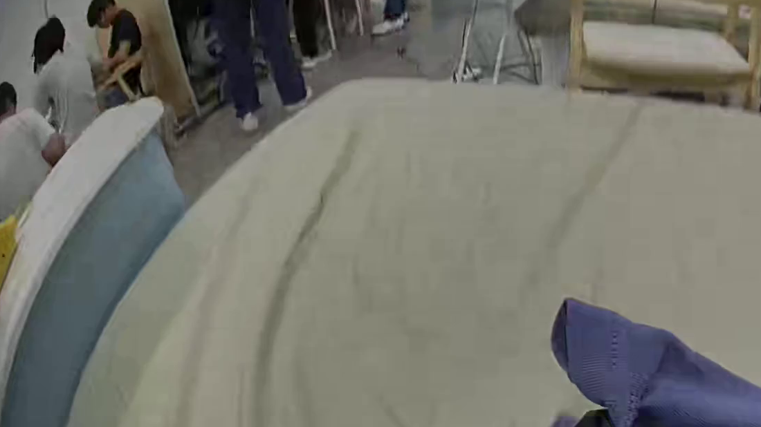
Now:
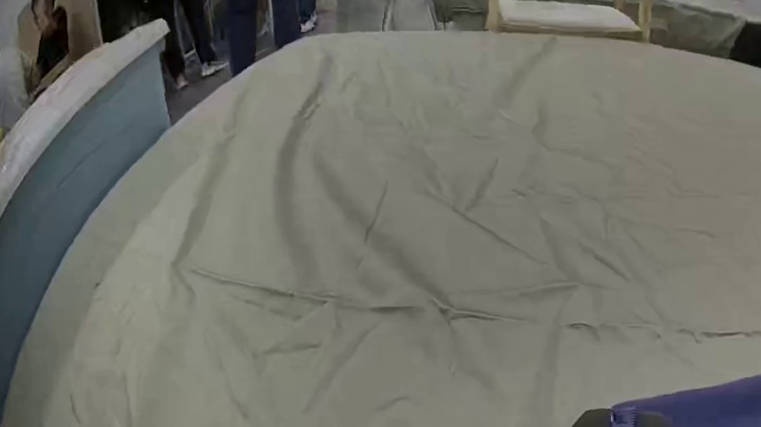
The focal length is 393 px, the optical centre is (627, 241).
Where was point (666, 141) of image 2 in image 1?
out of view
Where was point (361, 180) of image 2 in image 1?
[339, 423]
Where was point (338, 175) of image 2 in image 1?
[314, 402]
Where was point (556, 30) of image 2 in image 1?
[650, 69]
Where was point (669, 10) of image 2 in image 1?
out of view
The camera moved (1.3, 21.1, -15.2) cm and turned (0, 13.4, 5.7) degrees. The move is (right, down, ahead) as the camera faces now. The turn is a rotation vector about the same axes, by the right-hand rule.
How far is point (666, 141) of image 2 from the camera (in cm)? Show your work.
Match in image 1: out of view, so can't triangulate
Depth by eye ≈ 47.0 cm
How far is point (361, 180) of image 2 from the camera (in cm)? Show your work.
Match in image 1: (339, 423)
Lens distortion: too large to triangulate
Depth by eye ≈ 31.4 cm
